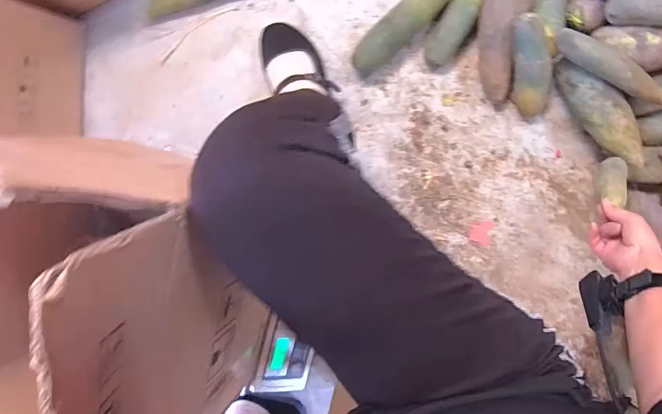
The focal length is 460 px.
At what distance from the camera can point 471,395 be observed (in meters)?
0.34

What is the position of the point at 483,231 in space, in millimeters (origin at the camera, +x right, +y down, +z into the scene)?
(236, 37, 684)

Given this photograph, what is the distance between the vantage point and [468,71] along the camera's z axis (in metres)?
0.67

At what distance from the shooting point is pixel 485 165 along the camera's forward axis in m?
0.68

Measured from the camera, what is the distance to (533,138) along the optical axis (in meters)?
0.66

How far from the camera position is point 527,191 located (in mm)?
669

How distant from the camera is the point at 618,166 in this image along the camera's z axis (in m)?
0.54

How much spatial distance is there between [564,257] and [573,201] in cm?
9.2

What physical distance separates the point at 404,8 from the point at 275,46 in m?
0.21

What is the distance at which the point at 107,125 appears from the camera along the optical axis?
80.3cm

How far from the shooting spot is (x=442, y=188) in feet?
2.28

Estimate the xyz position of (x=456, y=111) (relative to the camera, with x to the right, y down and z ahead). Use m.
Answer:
(0.192, -0.152, 0.683)

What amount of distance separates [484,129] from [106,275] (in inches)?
23.69

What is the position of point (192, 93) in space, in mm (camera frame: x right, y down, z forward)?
(-249, -203, 771)

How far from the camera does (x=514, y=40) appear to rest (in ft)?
1.95
